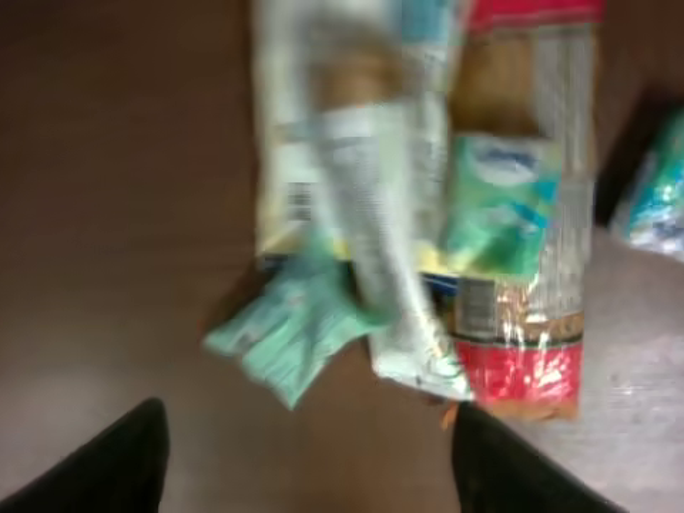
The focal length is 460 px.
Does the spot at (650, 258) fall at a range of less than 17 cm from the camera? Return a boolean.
false
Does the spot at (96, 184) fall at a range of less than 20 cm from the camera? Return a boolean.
false
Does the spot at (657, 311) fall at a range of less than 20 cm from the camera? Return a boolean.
false
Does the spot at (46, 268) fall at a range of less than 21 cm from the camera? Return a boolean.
false
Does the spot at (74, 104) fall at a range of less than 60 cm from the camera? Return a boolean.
true
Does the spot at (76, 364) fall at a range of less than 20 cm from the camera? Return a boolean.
false
